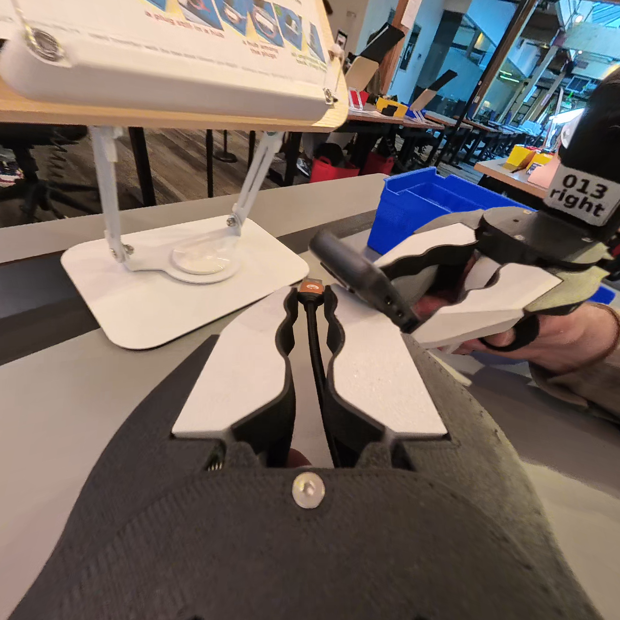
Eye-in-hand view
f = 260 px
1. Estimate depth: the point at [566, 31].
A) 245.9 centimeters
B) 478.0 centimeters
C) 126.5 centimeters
B) 478.0 centimeters
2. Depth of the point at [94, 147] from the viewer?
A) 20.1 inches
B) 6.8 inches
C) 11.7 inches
B) 6.8 inches
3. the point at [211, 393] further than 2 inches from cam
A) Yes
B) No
A) Yes
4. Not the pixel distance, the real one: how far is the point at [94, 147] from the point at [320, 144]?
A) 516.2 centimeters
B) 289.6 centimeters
B) 289.6 centimeters
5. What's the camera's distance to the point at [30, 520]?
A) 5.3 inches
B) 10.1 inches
A) 5.3 inches
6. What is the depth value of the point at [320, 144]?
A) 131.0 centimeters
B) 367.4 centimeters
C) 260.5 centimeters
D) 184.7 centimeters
C) 260.5 centimeters
